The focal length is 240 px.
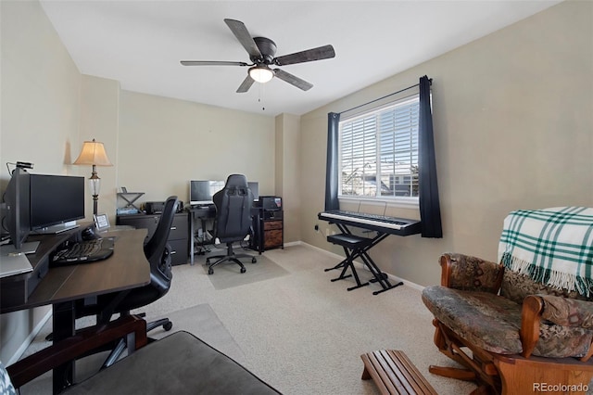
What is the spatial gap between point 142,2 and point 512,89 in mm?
3067

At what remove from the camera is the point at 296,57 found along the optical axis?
2.04 metres

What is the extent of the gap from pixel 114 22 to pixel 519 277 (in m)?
3.66

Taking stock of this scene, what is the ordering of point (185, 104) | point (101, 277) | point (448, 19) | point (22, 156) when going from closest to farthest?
point (101, 277) → point (22, 156) → point (448, 19) → point (185, 104)

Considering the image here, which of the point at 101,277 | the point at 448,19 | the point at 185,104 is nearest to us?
the point at 101,277

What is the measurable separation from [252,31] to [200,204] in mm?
2631

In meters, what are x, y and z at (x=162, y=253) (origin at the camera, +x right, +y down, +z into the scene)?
(-0.93, 0.39, 1.65)

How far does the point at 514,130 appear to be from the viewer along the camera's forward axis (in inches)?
79.3

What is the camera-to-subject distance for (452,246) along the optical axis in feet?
7.95

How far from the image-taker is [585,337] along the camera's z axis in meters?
1.11

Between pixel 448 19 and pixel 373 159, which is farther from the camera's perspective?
pixel 373 159

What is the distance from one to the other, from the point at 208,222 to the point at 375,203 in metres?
2.76

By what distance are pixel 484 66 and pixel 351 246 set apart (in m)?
2.15

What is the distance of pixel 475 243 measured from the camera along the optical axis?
2252mm

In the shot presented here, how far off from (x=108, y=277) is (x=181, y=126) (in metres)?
3.36

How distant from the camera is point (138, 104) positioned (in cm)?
356

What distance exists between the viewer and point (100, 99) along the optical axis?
122 inches

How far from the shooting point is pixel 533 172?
1.92 metres

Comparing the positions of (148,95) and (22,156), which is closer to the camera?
(22,156)

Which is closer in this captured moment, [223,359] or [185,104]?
[223,359]

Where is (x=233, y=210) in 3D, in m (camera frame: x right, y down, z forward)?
(-0.87, 0.19, 3.32)

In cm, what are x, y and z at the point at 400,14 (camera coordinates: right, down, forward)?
(83, -146, 191)

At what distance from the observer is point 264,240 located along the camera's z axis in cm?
418
